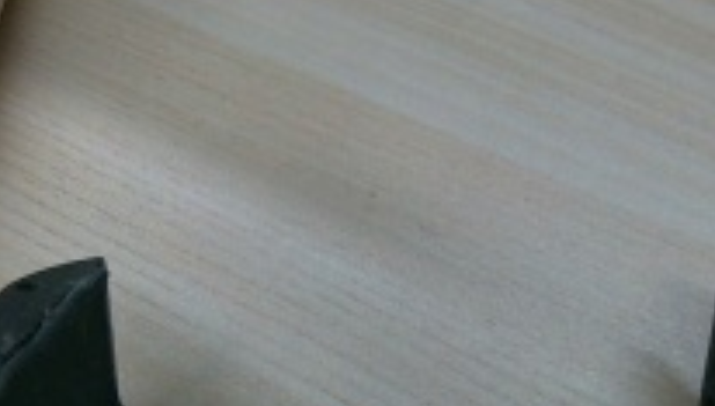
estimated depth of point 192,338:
11 centimetres.
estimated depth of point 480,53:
14 centimetres.
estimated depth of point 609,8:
14 centimetres.
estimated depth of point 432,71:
14 centimetres.
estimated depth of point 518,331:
11 centimetres.
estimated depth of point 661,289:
11 centimetres.
